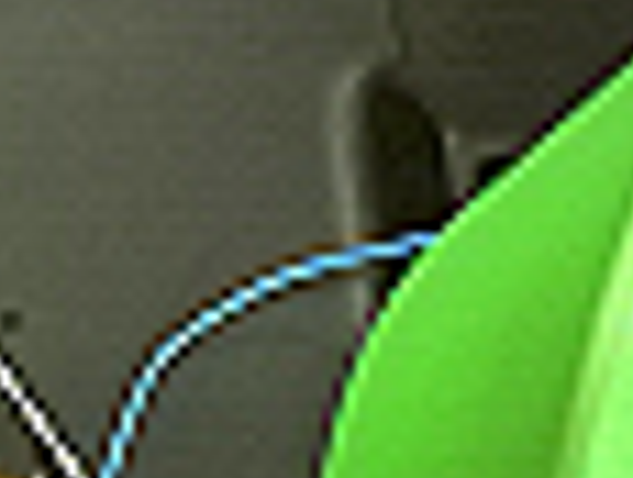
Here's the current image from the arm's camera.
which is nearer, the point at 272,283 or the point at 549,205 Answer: point at 549,205
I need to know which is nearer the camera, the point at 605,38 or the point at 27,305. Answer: point at 27,305
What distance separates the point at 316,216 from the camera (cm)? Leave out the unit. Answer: 42.5
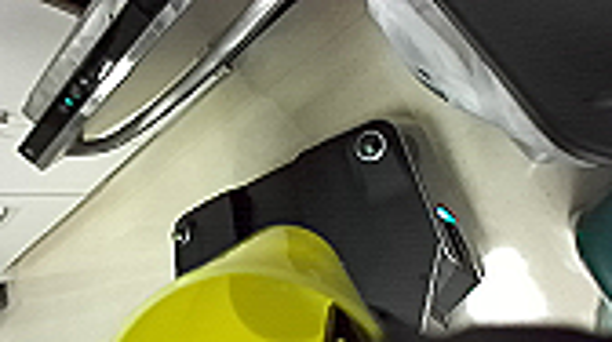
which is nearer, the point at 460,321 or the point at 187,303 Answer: point at 187,303
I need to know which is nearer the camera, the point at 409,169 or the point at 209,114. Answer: point at 409,169
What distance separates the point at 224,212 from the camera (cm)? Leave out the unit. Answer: 78.3
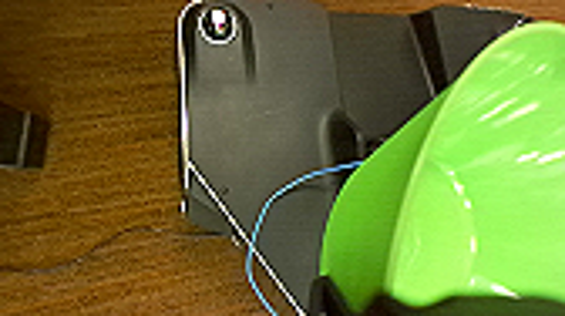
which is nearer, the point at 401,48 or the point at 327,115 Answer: point at 327,115
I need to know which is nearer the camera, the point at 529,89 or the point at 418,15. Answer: point at 529,89
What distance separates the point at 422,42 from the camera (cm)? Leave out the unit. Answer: 54.2
